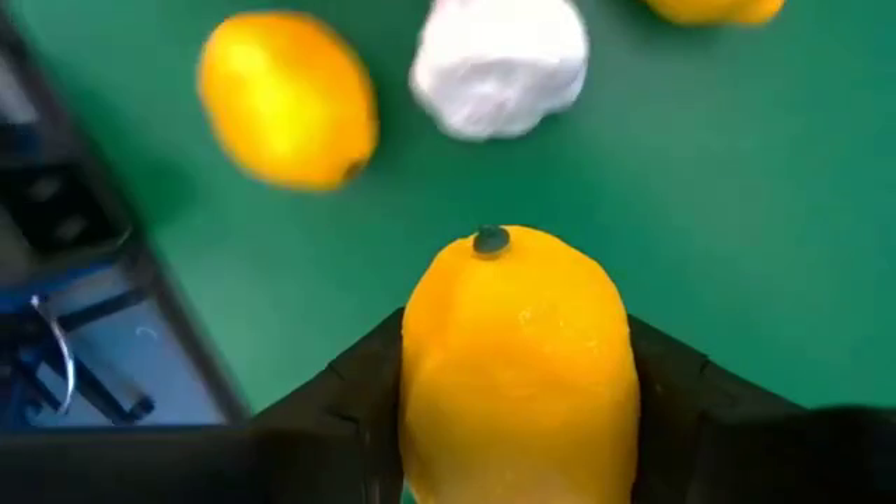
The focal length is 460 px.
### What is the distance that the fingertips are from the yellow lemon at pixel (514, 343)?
around 3.7 centimetres

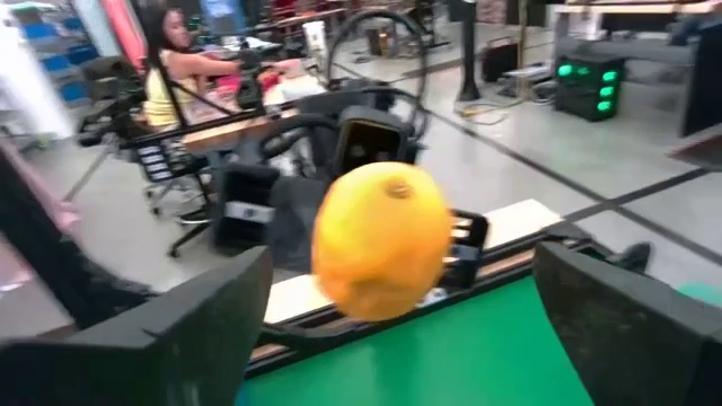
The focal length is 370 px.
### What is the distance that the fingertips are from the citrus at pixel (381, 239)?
around 2.1 centimetres

